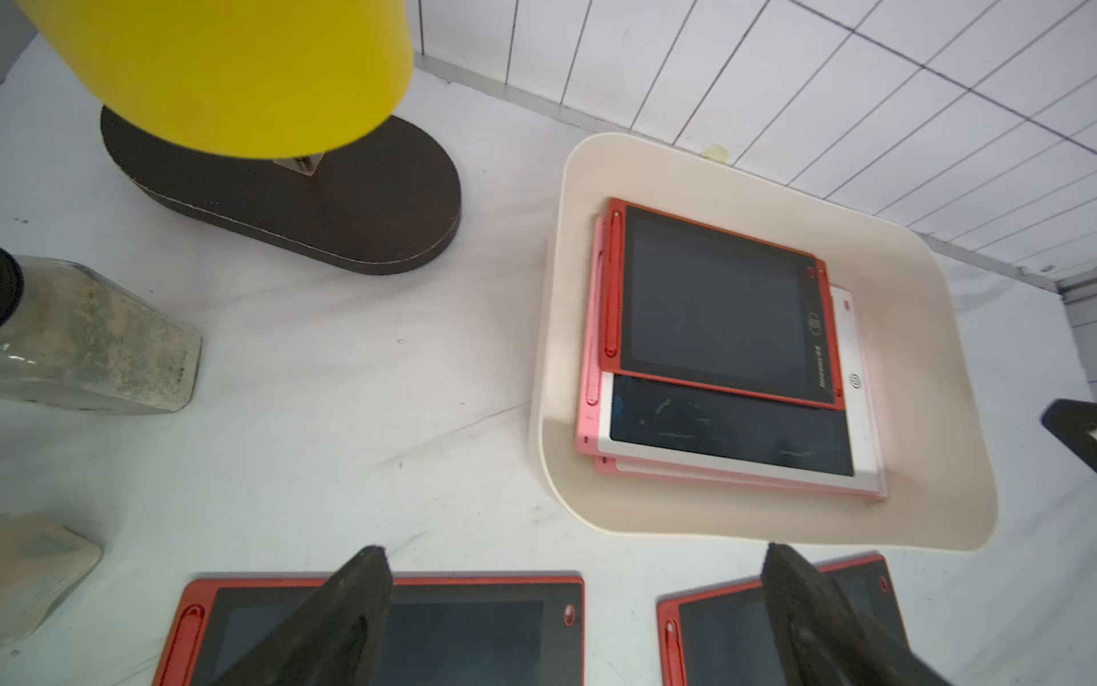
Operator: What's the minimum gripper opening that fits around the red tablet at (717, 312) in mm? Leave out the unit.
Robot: 145
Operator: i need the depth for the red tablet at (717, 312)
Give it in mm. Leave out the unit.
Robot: 330
